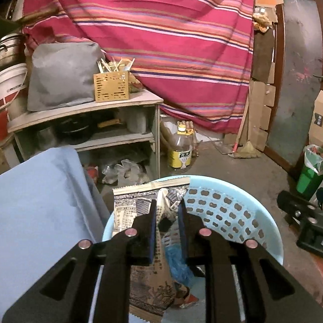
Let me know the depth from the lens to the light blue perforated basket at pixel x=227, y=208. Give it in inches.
10.3
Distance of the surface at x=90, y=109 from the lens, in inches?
21.8
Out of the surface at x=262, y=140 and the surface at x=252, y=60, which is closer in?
surface at x=252, y=60
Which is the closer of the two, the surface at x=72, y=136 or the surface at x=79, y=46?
surface at x=79, y=46
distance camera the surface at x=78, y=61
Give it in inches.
19.5
